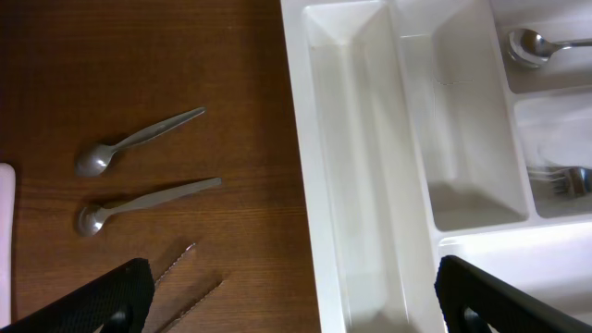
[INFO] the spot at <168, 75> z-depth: 11.5 inches.
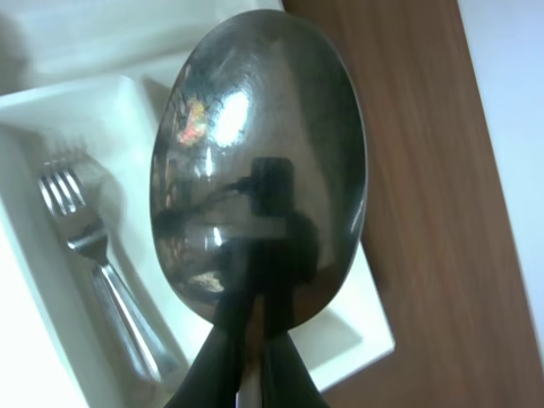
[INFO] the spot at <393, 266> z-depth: 14.5 inches.
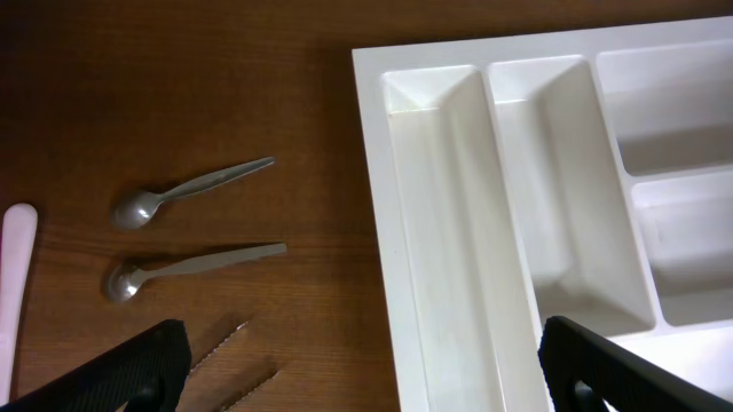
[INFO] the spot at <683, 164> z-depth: 12.2 inches.
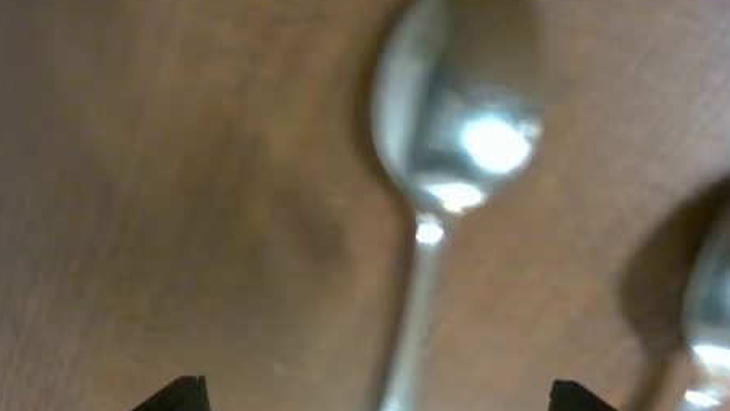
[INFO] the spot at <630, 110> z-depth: 5.4 inches.
